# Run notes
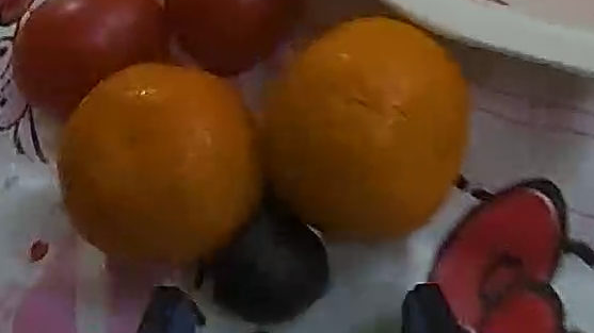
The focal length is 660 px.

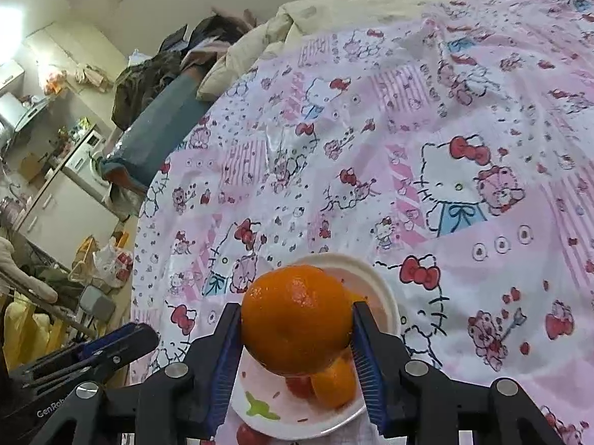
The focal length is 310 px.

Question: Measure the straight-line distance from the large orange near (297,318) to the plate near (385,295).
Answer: 187 millimetres

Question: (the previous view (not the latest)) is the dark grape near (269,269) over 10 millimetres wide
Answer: yep

